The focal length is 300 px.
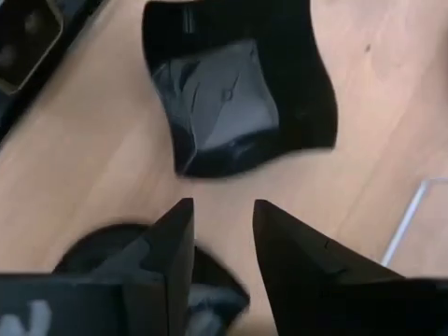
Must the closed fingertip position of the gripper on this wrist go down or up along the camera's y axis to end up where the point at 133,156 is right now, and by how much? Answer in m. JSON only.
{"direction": "up", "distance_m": 0.025}

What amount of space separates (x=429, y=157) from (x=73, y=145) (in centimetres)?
22.6

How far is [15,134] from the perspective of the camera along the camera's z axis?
0.146 metres

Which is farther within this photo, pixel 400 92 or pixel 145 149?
pixel 400 92

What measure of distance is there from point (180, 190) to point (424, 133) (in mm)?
169

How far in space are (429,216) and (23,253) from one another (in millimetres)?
250

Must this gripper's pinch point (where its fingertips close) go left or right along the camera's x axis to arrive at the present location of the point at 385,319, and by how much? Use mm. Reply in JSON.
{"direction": "right", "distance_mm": 22}

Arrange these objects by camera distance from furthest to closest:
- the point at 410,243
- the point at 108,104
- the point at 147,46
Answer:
the point at 410,243, the point at 108,104, the point at 147,46

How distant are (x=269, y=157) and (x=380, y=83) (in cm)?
10.8

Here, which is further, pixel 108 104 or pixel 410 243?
pixel 410 243

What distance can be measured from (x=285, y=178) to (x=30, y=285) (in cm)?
16.5

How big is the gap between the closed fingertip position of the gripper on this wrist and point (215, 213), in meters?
0.064

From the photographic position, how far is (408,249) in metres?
0.209

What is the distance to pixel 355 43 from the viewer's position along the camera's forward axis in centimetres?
20.1

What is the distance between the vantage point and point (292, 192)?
18.7 cm

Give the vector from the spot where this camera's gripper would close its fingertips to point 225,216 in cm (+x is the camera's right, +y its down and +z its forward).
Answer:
(0.0, 1.0, 6.5)

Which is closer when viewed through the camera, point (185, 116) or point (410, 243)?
point (185, 116)

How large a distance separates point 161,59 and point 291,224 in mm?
108

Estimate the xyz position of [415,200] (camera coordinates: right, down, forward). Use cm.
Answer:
(12.7, 2.1, 21.2)

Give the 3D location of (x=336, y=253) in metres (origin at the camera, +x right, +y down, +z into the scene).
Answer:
(0.024, 0.019, 0.068)

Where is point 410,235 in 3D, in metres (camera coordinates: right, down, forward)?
(0.122, 0.044, 0.210)

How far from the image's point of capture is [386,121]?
207 millimetres

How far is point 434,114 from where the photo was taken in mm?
217

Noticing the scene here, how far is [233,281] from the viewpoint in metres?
0.154

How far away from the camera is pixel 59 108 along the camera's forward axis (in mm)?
152

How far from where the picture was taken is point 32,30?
119 mm

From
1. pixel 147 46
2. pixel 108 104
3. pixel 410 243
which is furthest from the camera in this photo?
pixel 410 243
